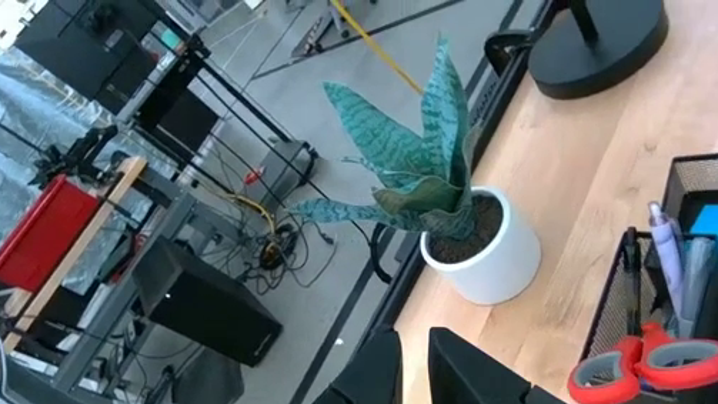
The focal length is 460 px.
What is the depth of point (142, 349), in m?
2.639
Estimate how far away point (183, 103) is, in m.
2.658
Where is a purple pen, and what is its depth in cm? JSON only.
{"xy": [660, 223], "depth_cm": 27.1}
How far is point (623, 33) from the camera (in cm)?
51.6
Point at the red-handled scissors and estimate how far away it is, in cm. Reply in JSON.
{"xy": [680, 364], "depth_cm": 21.4}
